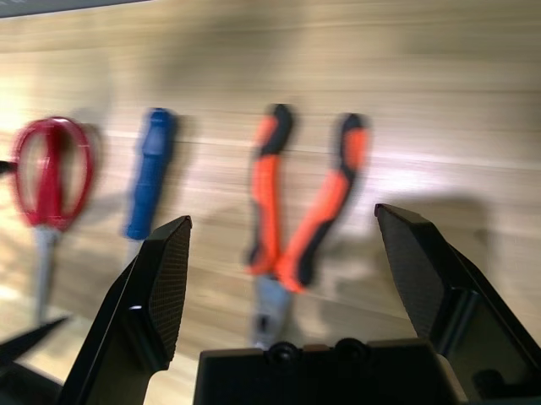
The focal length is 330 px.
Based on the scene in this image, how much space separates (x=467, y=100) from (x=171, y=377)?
9.21 inches

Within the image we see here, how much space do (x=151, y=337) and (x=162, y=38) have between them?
0.695 feet

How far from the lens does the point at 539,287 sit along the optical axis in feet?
0.478

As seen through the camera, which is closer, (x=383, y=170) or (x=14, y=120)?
(x=383, y=170)

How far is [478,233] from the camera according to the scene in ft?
0.508

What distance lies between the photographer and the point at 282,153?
0.637 feet

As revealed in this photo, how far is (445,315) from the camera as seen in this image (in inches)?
3.14

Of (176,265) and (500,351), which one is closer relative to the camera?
(500,351)

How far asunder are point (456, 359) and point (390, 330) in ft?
0.307

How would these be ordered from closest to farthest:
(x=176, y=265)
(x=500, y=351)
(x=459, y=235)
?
(x=500, y=351) < (x=176, y=265) < (x=459, y=235)

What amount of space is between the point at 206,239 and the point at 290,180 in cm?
6.6

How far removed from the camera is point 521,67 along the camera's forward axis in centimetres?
15.4

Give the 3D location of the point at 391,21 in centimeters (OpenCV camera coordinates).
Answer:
(6.7, -9.7, 17.5)

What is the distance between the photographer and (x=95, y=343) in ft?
0.229

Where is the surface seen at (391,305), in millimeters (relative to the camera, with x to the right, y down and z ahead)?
(65, 53, 170)

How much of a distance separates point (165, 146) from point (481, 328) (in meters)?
0.193

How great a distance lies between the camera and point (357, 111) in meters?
0.180

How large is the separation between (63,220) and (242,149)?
0.152 m

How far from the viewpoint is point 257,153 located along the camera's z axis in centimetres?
18.9

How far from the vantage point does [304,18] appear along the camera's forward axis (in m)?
0.193

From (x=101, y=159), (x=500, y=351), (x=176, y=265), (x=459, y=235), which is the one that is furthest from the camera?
(x=101, y=159)

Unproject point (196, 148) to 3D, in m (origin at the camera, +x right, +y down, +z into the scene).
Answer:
(-0.045, -0.036, 0.218)

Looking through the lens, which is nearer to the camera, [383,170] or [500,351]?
[500,351]
